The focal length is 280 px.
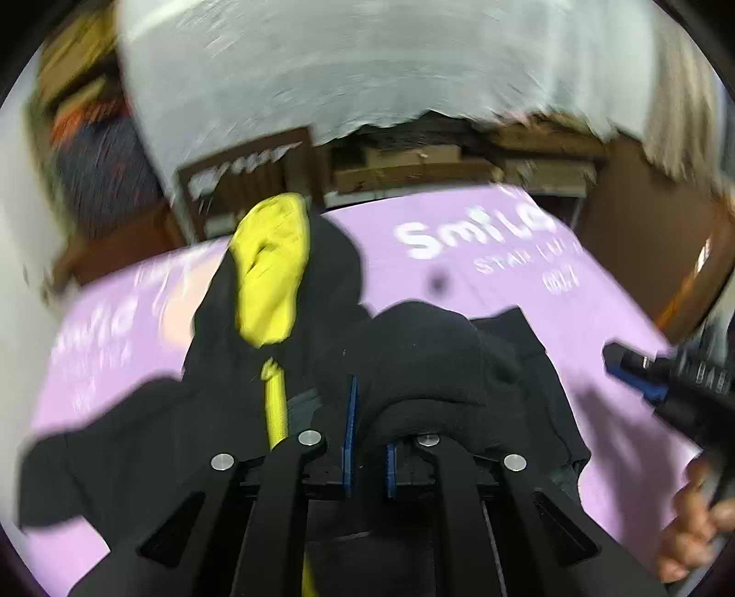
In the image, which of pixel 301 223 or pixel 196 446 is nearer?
pixel 196 446

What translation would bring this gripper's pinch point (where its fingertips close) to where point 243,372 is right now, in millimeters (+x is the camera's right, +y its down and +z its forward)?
(-98, 14, 73)

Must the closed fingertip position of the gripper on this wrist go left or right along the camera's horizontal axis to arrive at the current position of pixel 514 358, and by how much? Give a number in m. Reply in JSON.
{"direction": "right", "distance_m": 0.099}

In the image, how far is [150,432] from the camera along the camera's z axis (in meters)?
0.168

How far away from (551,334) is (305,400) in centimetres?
22.0

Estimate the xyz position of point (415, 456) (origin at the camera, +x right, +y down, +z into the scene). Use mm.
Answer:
(14, 42, 73)

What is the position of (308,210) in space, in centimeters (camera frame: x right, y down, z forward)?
(-7.2, -12.1, 31.9)

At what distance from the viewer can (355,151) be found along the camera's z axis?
88.0 cm

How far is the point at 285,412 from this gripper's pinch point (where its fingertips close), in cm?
8.8

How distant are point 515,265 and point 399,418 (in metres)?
0.268

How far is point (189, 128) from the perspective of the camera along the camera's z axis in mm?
548

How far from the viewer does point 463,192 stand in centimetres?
38.8

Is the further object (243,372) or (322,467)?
(243,372)

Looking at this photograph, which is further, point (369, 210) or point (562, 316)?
point (369, 210)

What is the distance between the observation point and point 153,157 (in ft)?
1.839

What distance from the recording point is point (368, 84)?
61.4 centimetres

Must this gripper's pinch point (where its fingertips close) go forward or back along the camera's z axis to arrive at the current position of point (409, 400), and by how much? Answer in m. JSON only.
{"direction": "back", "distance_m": 0.040}

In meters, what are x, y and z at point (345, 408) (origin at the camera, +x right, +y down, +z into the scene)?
(-0.008, 0.032, 0.089)

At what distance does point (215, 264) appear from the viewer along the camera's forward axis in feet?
1.059

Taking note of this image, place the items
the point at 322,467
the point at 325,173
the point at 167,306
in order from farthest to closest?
1. the point at 325,173
2. the point at 167,306
3. the point at 322,467

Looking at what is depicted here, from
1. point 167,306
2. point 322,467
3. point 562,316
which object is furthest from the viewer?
point 167,306

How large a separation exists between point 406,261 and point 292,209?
0.151 metres

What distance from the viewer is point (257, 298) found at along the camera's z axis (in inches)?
9.56

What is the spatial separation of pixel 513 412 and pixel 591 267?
0.261m

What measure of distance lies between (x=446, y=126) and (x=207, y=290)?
34.90 inches

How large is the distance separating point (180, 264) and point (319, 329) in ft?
0.859

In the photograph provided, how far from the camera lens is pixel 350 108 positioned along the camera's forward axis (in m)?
0.658
